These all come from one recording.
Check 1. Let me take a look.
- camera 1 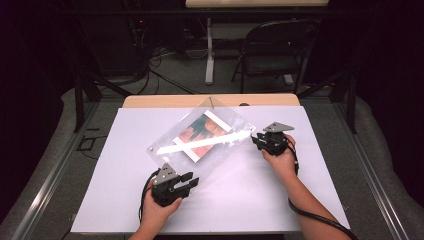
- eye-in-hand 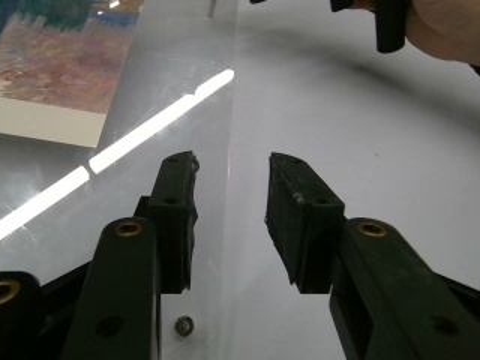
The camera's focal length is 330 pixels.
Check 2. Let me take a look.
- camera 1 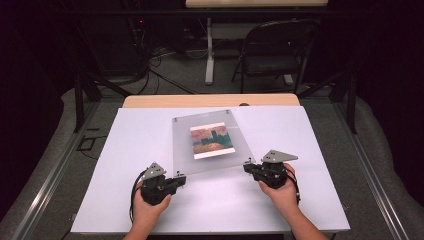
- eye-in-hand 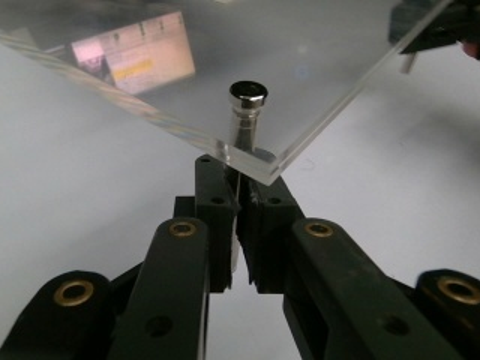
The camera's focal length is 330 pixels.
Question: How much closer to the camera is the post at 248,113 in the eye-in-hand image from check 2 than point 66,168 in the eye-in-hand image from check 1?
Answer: 0.090 meters

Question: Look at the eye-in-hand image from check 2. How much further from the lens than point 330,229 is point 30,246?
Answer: Approximately 0.053 meters

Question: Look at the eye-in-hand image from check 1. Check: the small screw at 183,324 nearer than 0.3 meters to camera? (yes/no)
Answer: Yes

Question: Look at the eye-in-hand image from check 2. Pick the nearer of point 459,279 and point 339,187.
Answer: Point 459,279

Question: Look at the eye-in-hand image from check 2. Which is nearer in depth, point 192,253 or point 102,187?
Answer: Point 192,253

